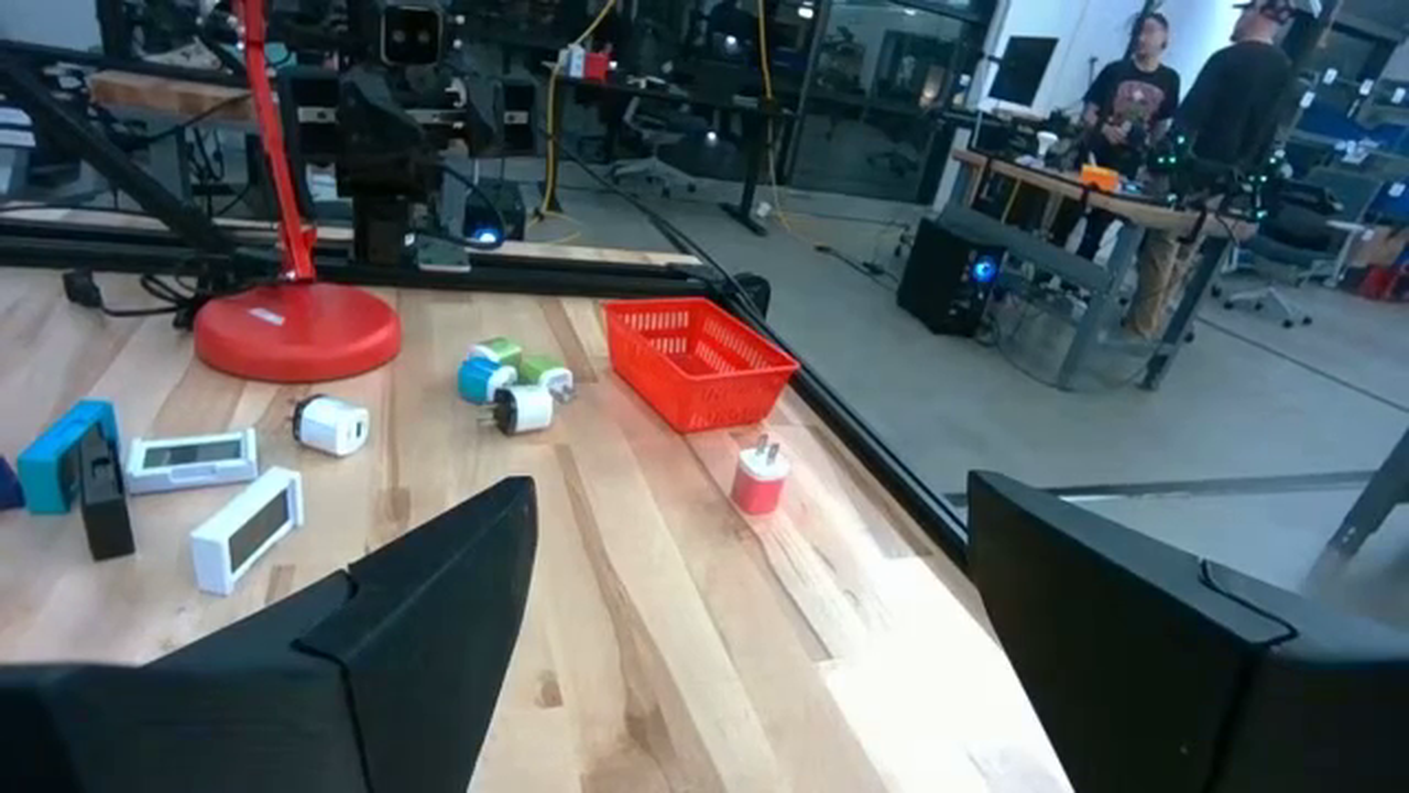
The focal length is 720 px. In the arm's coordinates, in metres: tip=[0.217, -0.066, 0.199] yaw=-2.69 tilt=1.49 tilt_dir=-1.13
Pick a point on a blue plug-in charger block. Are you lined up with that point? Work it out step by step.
Blue plug-in charger block: at (51, 454)
Going straight down, the gripper lands: below the picture
Offset right in the picture ~ -0.317 m
Offset up in the picture ~ 0.218 m
Picture right, in the arm's axes = (cos(yaw), sin(yaw)) = (cos(-2.69), sin(-2.69)) = (-0.900, -0.436)
Picture up, in the arm's axes = (-sin(yaw), cos(yaw)) = (0.436, -0.900)
Move = offset right * picture right + offset up * picture up = -0.317 * (-0.900, -0.436) + 0.218 * (0.436, -0.900) = (0.380, -0.058) m
Goal = tip + move = (0.217, -0.066) + (0.380, -0.058) = (0.597, -0.124) m
Length of the move = sqrt(0.380**2 + (-0.058)**2) = 0.384 m
Lined up (within 0.02 m)? 0.384 >= 0.02, so no
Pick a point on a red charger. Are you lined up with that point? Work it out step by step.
Red charger: at (760, 474)
Going straight down, the gripper lands: below the picture
Offset right in the picture ~ 0.057 m
Offset up in the picture ~ 0.316 m
Picture right, in the arm's axes = (cos(yaw), sin(yaw)) = (cos(-2.69), sin(-2.69)) = (-0.900, -0.436)
Picture up, in the arm's axes = (-sin(yaw), cos(yaw)) = (0.436, -0.900)
Move = offset right * picture right + offset up * picture up = 0.057 * (-0.900, -0.436) + 0.316 * (0.436, -0.900) = (0.086, -0.309) m
Goal = tip + move = (0.217, -0.066) + (0.086, -0.309) = (0.303, -0.375) m
Length of the move = sqrt(0.086**2 + (-0.309)**2) = 0.321 m
Lined up (within 0.02 m)? 0.321 >= 0.02, so no
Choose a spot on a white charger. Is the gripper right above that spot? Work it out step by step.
White charger: at (331, 421)
Going straight down, the gripper lands: below the picture
Offset right in the picture ~ -0.218 m
Offset up in the picture ~ 0.305 m
Picture right, in the arm's axes = (cos(yaw), sin(yaw)) = (cos(-2.69), sin(-2.69)) = (-0.900, -0.436)
Picture up, in the arm's axes = (-sin(yaw), cos(yaw)) = (0.436, -0.900)
Move = offset right * picture right + offset up * picture up = -0.218 * (-0.900, -0.436) + 0.305 * (0.436, -0.900) = (0.329, -0.179) m
Goal = tip + move = (0.217, -0.066) + (0.329, -0.179) = (0.546, -0.245) m
Length of the move = sqrt(0.329**2 + (-0.179)**2) = 0.375 m
Lined up (within 0.02 m)? 0.375 >= 0.02, so no
